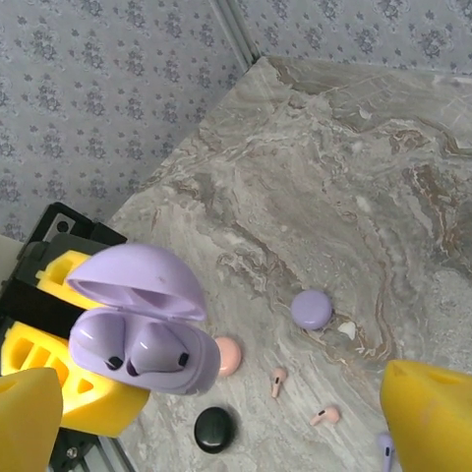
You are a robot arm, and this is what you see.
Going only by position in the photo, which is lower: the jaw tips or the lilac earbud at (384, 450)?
the lilac earbud at (384, 450)
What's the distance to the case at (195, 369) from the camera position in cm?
11.3 centimeters
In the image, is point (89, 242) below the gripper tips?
no
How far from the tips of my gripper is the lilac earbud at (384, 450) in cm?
35.1 centimeters
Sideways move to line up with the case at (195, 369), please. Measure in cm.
left by 0.7 centimeters
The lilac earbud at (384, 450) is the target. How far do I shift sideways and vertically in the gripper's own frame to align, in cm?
right by 15.8 centimeters; down by 26.4 centimeters
